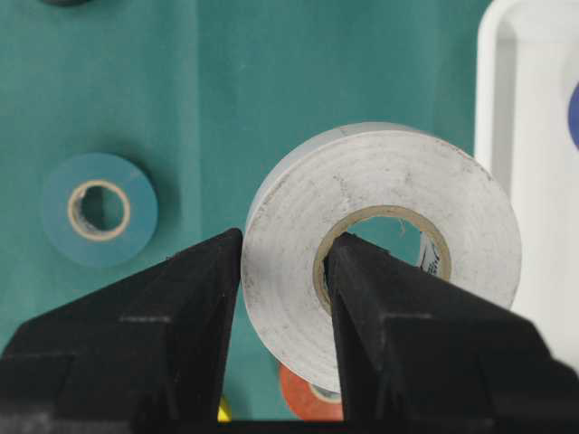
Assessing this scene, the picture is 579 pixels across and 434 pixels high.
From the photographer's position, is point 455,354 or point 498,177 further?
point 498,177

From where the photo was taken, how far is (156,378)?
0.284ft

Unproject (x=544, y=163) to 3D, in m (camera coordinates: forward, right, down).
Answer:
(0.397, 0.175, -0.043)

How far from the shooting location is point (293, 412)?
407mm

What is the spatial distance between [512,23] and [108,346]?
1.214 feet

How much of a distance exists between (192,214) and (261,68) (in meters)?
0.103

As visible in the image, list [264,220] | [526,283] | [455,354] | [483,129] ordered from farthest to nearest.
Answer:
1. [526,283]
2. [483,129]
3. [264,220]
4. [455,354]

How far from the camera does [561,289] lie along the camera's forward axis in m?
0.418

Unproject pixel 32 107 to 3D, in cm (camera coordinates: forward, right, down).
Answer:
(36.0, -15.5, -7.3)

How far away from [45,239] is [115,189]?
6.0 centimetres

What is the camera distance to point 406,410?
7.8 cm

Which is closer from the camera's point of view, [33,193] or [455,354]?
[455,354]

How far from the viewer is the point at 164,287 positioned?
0.105m

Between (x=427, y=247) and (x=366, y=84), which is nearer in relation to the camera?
(x=427, y=247)

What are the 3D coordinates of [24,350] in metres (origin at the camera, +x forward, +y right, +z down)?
(0.080, -0.036, 0.017)

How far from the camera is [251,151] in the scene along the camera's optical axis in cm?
37.8

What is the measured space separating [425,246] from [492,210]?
0.021m

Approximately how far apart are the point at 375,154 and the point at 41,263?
30.5 centimetres

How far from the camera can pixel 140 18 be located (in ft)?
1.168

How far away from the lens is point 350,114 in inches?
14.94

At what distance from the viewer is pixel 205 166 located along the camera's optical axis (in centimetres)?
37.7

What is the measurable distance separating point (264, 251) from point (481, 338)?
69 mm

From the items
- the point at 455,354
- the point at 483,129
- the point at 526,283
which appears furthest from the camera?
the point at 526,283
